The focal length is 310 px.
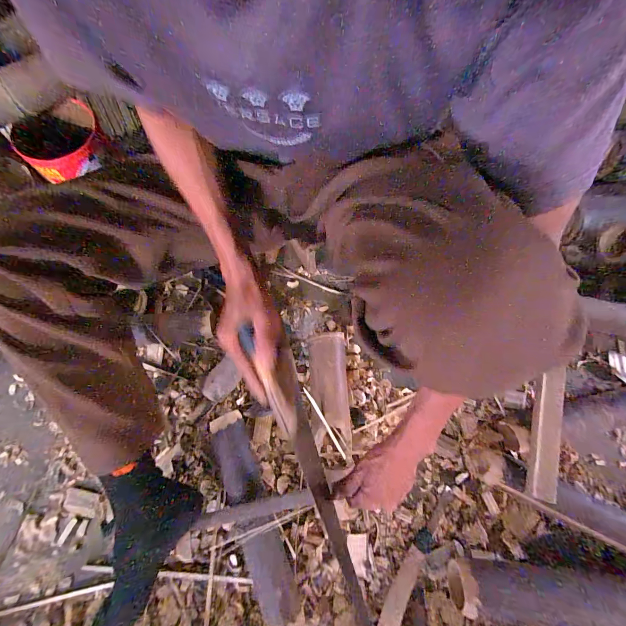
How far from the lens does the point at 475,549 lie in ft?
1.638

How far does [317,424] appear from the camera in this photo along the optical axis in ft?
1.837

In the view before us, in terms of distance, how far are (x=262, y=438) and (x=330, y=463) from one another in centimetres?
12.6

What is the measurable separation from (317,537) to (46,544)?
1.429 feet

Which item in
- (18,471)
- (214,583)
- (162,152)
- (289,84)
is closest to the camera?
(289,84)

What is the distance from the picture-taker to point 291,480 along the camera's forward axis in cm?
53.0

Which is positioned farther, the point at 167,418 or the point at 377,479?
the point at 167,418

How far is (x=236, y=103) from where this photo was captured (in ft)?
0.812

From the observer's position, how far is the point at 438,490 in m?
0.533

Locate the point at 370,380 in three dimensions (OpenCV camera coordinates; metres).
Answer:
(0.110, 0.129, 0.590)

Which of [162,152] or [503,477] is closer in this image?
[162,152]

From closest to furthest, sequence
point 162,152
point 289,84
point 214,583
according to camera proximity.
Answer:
point 289,84 < point 162,152 < point 214,583

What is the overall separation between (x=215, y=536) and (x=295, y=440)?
0.625ft

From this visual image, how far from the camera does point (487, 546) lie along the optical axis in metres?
0.500

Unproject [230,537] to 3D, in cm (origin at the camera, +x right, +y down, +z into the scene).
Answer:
(-13.1, 35.9, 49.5)

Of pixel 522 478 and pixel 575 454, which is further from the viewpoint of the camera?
pixel 575 454

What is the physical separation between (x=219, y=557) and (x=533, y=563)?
0.494 meters

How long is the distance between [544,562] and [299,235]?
63.4cm

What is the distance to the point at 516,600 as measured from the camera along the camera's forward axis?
1.562ft

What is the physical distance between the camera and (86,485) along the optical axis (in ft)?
1.737

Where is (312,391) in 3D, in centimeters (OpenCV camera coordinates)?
(0.0, 14.1, 55.9)

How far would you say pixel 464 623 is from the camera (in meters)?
0.470

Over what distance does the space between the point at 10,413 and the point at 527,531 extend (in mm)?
906
